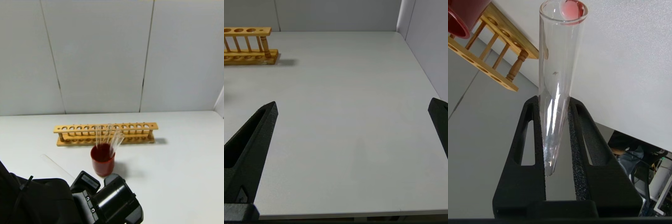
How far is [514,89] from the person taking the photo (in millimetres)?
354

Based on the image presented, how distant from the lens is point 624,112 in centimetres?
44.8

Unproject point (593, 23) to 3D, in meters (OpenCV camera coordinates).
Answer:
(0.035, -0.095, 0.219)

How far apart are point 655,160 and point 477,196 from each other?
7.868 ft

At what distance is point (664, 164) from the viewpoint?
2.779 meters

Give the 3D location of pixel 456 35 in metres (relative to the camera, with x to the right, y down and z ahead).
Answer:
(-0.098, -0.073, 0.180)

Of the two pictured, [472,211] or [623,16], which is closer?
[623,16]

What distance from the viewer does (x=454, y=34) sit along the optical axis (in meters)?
0.182

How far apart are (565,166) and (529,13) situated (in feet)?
2.474

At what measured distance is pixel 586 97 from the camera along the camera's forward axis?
489 millimetres

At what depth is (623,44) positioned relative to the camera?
228 millimetres

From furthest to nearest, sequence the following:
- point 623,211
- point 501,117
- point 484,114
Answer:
point 501,117, point 484,114, point 623,211

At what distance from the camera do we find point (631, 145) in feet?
7.016

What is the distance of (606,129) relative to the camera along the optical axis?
1114mm

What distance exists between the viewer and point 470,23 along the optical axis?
15.2cm

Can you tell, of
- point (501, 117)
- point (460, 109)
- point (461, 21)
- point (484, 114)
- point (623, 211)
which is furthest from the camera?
point (501, 117)

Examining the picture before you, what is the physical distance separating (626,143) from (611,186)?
213.5 cm

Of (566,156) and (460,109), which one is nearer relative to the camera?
(460,109)

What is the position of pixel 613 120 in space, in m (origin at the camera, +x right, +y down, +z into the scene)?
(0.140, 0.023, 0.555)

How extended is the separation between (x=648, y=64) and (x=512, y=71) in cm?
21.9

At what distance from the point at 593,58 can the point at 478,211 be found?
645 millimetres

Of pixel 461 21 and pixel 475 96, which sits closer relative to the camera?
pixel 461 21

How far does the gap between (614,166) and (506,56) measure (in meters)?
0.502
